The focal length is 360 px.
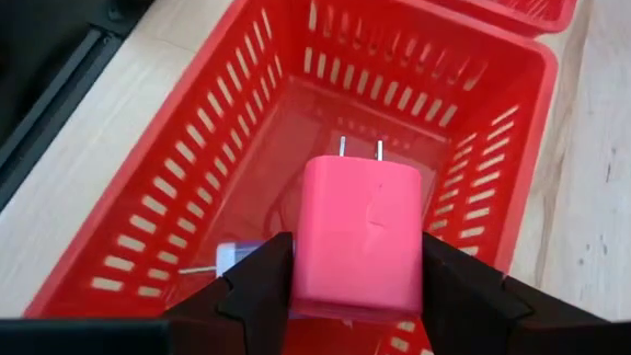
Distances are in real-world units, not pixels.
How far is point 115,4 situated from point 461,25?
0.174m

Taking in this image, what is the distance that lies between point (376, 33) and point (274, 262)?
10.5 cm

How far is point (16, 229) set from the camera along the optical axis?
0.151 meters

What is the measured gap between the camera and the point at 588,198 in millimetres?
166

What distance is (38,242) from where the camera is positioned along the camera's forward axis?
0.491ft

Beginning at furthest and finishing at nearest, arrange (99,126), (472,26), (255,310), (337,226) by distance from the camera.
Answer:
(99,126), (472,26), (337,226), (255,310)

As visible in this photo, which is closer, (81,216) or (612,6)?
(81,216)

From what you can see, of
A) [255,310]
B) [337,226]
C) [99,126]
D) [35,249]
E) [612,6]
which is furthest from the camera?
[612,6]

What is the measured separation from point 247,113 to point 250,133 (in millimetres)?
11

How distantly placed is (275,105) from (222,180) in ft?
0.148

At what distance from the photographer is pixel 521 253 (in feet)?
0.513

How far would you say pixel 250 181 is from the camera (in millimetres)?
162

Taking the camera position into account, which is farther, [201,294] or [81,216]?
[81,216]

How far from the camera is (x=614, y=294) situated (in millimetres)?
152

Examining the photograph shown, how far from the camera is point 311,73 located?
174mm

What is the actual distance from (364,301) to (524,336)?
1.39 inches

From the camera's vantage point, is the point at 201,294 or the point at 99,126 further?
the point at 99,126

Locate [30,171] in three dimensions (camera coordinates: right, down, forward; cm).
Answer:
(-13.0, -0.3, 16.1)

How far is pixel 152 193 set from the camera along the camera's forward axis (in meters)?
0.122

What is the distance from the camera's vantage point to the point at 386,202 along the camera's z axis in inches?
3.56

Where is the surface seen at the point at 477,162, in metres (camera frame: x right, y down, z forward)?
(0.063, -0.006, 0.139)

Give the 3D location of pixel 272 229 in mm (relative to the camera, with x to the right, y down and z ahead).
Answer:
(-19, 23, 155)

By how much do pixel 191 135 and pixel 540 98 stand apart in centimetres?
12.1
